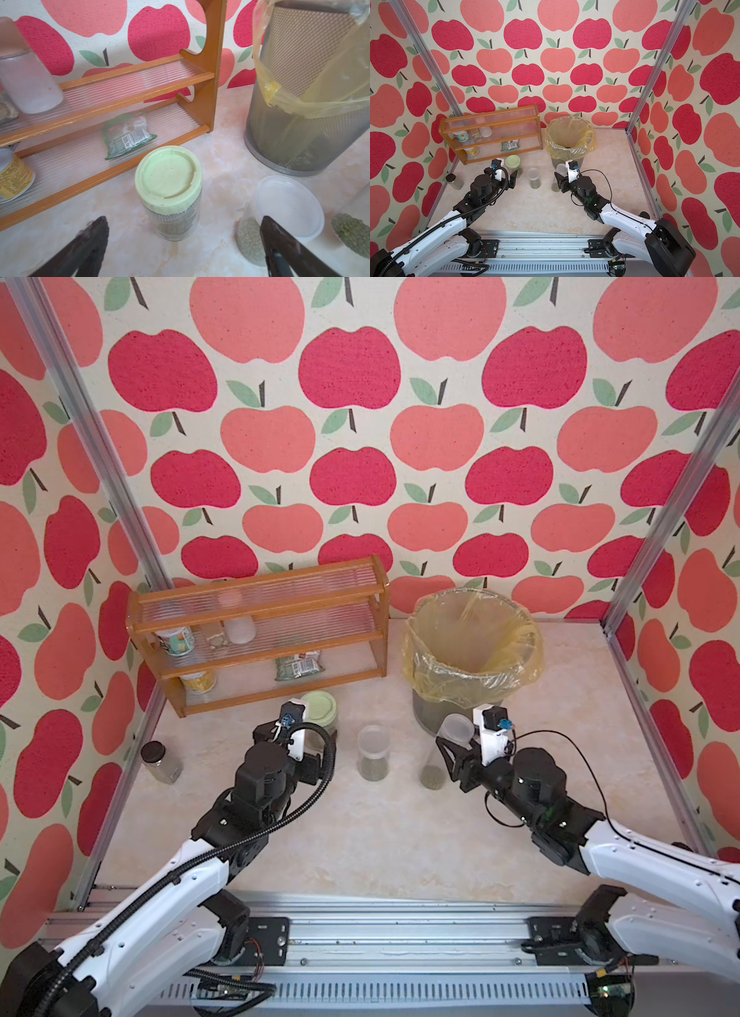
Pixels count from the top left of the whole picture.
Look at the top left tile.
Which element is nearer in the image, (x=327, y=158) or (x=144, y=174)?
(x=144, y=174)

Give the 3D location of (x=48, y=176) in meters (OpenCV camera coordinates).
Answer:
(-0.295, 0.076, 0.335)

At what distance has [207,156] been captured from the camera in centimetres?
37.1

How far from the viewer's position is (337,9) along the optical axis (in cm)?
14.8

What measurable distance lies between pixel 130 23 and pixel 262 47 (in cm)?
35.4

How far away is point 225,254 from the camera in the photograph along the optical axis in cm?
23.9

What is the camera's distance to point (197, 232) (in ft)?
0.86

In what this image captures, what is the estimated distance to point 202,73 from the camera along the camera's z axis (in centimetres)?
31.5

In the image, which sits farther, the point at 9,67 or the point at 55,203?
the point at 55,203

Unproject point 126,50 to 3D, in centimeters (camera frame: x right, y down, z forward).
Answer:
(-16.9, -23.9, 44.6)

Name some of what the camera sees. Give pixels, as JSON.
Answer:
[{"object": "squat glass jar", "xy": [170, 187]}]

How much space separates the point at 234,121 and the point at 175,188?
1.115ft

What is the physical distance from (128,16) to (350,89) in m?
0.47

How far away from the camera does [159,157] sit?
20.4 centimetres

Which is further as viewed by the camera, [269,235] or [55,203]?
[55,203]

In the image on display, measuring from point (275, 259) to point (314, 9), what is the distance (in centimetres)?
22.8

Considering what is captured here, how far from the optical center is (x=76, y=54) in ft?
1.36

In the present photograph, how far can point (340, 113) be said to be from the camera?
0.21 meters
